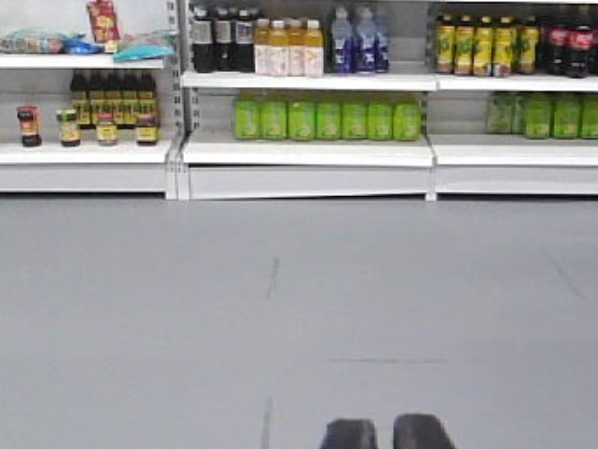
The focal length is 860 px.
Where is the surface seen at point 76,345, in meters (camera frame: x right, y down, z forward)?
(-0.540, 0.296, 2.161)

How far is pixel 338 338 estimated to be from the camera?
7.148 feet

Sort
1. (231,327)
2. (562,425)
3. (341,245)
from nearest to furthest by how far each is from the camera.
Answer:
(562,425), (231,327), (341,245)

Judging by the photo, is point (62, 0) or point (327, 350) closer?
point (327, 350)

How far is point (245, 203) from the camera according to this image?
311.7cm

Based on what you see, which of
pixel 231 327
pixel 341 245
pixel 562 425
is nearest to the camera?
pixel 562 425

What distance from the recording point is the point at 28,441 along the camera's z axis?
1.788 meters

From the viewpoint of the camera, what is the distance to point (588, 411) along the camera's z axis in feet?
6.039

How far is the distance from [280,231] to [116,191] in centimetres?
66.3

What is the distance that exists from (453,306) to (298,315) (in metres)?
0.429

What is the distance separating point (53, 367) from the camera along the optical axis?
6.771 ft

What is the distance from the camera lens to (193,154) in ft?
10.237

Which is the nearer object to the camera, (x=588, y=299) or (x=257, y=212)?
(x=588, y=299)

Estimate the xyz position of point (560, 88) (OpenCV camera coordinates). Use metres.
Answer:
(0.926, -0.486, 3.043)

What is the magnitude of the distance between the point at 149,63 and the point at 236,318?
116.3 centimetres

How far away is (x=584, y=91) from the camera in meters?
3.208

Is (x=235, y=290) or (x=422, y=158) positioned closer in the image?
(x=235, y=290)

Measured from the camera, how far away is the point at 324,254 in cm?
268.2

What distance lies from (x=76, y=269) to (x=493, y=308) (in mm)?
1207

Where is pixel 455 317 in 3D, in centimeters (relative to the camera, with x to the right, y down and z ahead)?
(41.5, 24.8, 227.4)

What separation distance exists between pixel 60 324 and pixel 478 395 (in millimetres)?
1077

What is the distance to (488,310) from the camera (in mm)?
2316

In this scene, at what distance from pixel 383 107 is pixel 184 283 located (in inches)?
44.54
